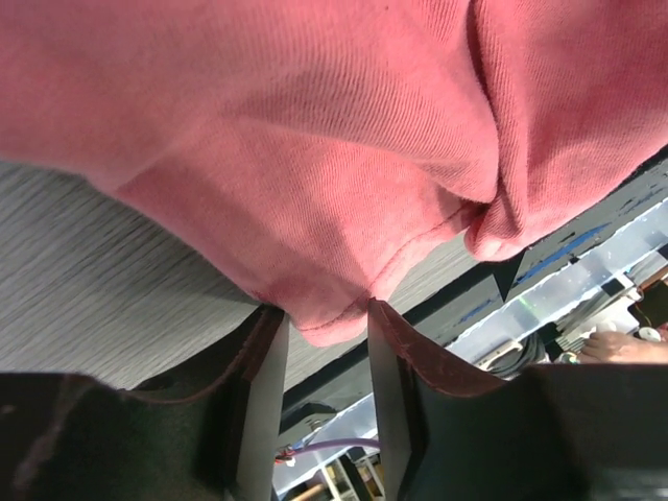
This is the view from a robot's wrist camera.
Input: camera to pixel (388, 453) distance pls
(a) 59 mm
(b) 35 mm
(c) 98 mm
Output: (c) 98 mm
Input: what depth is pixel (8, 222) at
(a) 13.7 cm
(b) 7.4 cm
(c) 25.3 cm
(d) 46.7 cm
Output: (b) 7.4 cm
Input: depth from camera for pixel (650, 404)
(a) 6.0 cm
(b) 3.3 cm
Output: (b) 3.3 cm
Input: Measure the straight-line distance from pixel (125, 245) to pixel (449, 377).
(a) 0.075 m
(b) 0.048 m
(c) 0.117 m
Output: (a) 0.075 m
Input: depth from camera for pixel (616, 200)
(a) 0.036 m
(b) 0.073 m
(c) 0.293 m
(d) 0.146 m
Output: (c) 0.293 m
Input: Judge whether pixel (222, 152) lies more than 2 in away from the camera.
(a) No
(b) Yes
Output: (b) Yes
